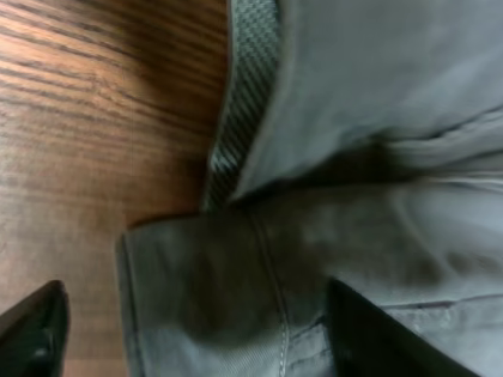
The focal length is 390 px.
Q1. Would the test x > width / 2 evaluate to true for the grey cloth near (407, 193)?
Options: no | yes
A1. yes

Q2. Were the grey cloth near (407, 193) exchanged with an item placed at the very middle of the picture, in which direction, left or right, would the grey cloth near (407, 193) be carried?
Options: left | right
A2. left

